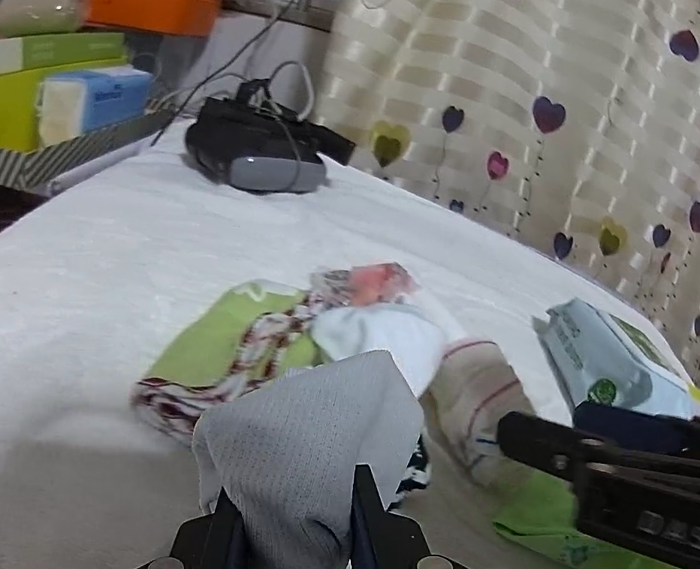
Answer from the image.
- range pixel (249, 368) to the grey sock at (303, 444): 0.08 metres.
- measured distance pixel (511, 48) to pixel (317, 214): 0.50 metres.
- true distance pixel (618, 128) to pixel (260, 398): 0.82 metres.
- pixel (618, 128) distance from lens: 0.68 metres.
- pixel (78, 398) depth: 0.17 metres.
